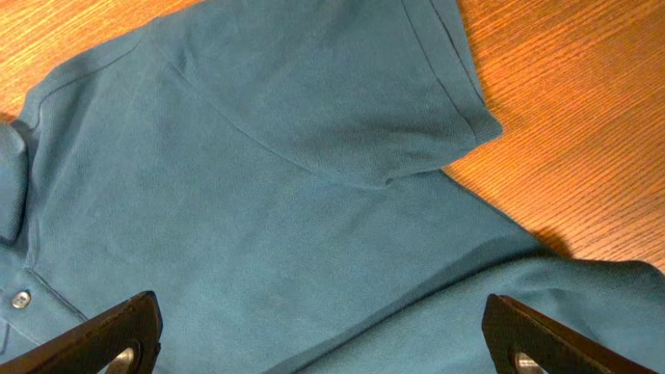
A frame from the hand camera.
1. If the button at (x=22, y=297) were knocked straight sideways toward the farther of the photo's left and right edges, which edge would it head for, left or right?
right
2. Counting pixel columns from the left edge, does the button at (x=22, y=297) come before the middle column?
yes
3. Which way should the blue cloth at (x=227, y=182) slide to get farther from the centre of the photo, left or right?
left
